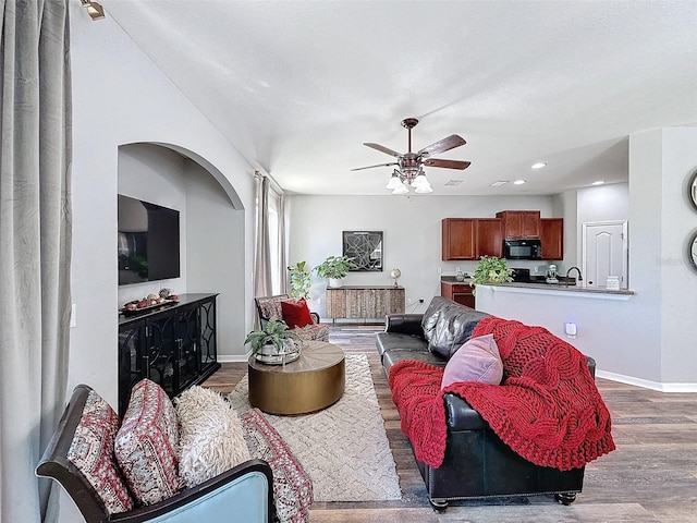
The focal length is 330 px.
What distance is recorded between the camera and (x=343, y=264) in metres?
6.54

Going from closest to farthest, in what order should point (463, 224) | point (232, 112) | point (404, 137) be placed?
1. point (232, 112)
2. point (404, 137)
3. point (463, 224)

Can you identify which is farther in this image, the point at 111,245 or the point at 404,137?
the point at 404,137

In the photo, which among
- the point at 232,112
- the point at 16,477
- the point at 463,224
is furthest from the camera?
the point at 463,224

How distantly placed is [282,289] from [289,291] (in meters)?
0.63

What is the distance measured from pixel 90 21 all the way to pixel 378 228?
18.3 ft

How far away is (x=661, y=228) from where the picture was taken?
340 centimetres

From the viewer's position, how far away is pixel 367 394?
10.7 feet

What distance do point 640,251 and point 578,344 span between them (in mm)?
1237

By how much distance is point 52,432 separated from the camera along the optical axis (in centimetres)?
132

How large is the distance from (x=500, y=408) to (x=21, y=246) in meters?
2.16

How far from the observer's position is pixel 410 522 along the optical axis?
5.71ft

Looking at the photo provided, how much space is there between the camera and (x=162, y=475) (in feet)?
3.59

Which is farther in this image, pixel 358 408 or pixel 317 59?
pixel 358 408

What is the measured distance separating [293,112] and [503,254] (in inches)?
207

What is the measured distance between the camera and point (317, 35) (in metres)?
1.91

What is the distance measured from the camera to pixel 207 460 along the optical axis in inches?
46.7

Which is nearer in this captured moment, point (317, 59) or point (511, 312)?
point (317, 59)

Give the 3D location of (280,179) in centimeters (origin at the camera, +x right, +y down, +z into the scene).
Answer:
(-111, -134, 543)

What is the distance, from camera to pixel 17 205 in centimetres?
119

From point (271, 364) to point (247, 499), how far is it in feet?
5.79

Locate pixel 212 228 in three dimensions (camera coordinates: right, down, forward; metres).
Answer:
(-1.73, -0.42, 4.24)

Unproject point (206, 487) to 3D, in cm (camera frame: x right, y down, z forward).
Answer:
(-47, 75, 110)
